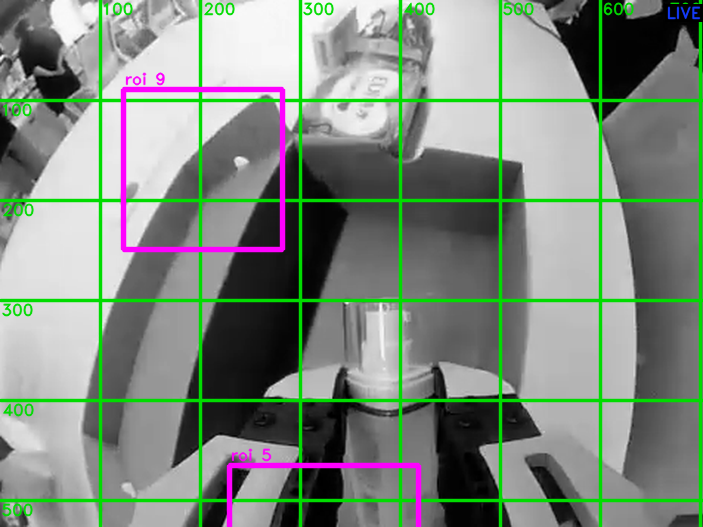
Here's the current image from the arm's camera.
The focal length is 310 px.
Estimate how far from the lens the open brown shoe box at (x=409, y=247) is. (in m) Its depth is about 0.248 m.
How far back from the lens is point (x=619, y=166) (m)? About 0.255 m.
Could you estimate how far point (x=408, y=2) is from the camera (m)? It's roughly 0.473 m from the lens.
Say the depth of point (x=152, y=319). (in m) 0.248 m, roughly.
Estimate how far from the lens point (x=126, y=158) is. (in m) Its depth is about 0.394 m.
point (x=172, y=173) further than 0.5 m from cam no
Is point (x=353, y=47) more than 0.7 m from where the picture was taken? no
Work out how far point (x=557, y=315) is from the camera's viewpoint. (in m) 0.203 m or so.
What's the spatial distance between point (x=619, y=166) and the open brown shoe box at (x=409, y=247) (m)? 0.285 m or so.
